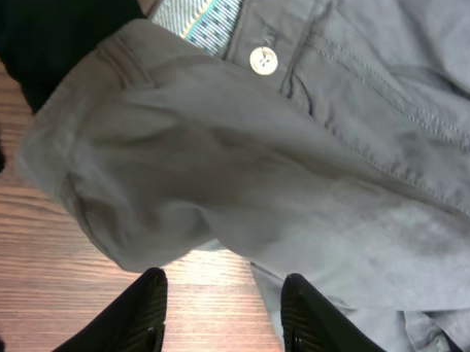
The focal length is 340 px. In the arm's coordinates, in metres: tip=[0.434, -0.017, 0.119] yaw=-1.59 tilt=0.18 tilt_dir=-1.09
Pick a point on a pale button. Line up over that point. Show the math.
Pale button: at (263, 58)
Going straight down, the gripper lands at: (214, 241)
Offset right in the image ≈ 0.041 m
Offset up in the image ≈ 0.055 m
Image right, in the arm's axes = (cos(yaw), sin(yaw)) = (cos(-1.59), sin(-1.59)) = (-0.019, -1.000)
Image up, in the arm's axes = (-sin(yaw), cos(yaw)) = (1.000, -0.019)
Move = offset right × image right + offset up × image up = 0.041 × (-0.019, -1.000) + 0.055 × (1.000, -0.019) = (0.054, -0.042) m
Target = tip + move = (0.434, -0.017) + (0.054, -0.042) = (0.488, -0.059) m
Distance to move = √(0.054² + (-0.042)²) = 0.068 m
Lined up before moving (within 0.02 m)? 0.068 ≥ 0.02, so no
